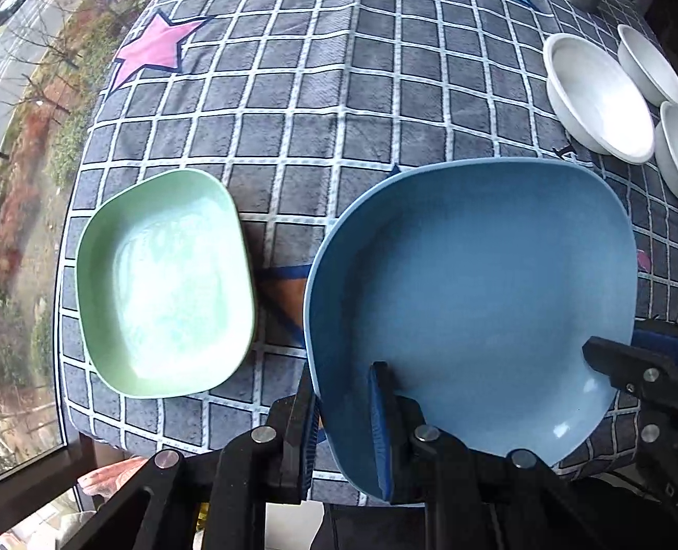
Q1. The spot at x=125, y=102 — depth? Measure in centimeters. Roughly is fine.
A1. Depth: 22cm.

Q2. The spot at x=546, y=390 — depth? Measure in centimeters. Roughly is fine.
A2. Depth: 12cm.

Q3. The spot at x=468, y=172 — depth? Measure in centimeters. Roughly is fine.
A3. Depth: 10cm.

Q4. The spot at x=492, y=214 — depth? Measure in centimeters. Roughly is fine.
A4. Depth: 11cm.

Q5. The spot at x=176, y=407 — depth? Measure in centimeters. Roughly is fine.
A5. Depth: 20cm.

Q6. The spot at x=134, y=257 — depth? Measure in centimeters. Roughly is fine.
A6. Depth: 20cm.

